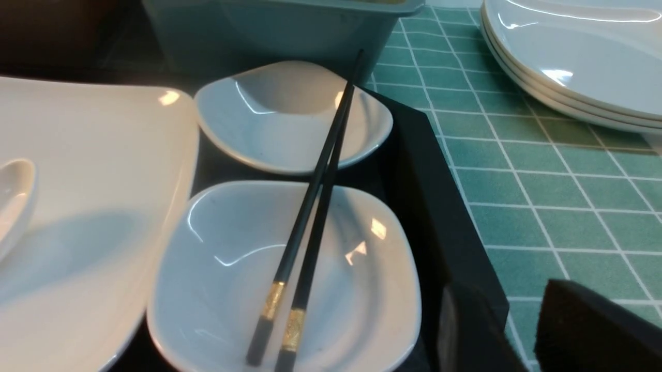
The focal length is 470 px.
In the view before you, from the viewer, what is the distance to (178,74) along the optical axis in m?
0.388

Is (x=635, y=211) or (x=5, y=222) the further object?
(x=635, y=211)

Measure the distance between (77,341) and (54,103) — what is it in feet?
0.679

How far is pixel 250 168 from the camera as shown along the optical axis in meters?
0.325

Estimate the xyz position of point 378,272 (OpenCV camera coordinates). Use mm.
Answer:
(21, 44, 265)

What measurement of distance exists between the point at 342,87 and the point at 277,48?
0.194 feet

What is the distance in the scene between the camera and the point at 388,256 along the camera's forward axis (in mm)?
261

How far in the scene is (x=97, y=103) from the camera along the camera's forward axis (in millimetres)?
353

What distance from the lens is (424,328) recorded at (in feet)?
0.821

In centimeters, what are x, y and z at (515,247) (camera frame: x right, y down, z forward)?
(11.4, 3.5, 30.7)

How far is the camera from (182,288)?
0.230 m

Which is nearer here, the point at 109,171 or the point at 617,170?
the point at 109,171

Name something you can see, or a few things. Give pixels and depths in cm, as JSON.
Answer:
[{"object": "green-checked counter", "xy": [568, 207], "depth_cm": 34.3}]

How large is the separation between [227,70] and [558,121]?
0.297 meters

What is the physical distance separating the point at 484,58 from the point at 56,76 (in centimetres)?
40.4

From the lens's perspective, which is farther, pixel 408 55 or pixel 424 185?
pixel 408 55

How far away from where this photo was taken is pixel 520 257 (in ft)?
0.988

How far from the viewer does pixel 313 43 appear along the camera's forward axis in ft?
1.191
